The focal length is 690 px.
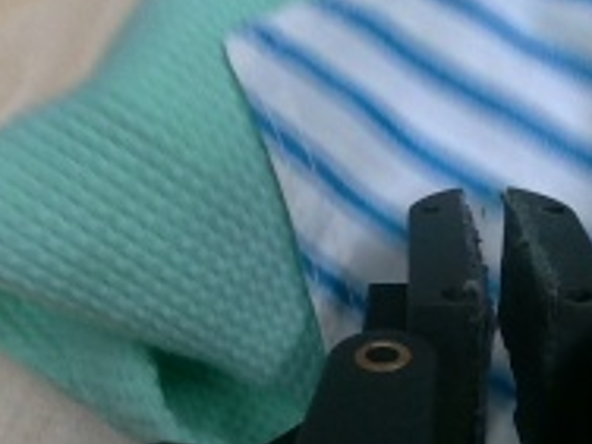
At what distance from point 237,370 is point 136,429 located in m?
0.017

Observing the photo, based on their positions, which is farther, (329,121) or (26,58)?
(26,58)

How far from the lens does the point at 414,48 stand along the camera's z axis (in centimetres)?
11.5

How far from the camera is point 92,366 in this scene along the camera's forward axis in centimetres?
9.7

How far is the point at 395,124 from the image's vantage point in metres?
0.107

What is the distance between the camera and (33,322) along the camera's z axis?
9.8cm

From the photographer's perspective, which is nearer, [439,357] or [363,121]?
[439,357]

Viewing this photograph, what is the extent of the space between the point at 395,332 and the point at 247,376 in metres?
0.029

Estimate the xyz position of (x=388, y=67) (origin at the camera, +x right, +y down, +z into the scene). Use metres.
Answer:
(0.016, -0.026, 0.112)

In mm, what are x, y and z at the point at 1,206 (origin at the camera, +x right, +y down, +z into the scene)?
(-35, -2, 91)

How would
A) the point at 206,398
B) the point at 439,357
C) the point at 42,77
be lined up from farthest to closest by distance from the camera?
the point at 42,77
the point at 206,398
the point at 439,357

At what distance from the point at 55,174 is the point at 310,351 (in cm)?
4.0

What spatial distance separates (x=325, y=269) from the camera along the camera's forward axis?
0.318ft

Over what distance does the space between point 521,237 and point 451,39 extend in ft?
0.162

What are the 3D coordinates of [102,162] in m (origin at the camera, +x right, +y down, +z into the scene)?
(-0.024, -0.008, 0.093)

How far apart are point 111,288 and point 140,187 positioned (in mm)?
13

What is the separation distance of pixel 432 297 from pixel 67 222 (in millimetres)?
46

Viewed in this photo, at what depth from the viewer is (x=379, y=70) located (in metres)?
0.111

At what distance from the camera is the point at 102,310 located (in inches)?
3.56

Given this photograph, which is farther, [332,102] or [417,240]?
[332,102]

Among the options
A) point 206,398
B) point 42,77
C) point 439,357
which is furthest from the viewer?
point 42,77

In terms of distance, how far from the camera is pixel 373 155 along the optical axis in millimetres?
103

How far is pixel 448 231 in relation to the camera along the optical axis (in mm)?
84
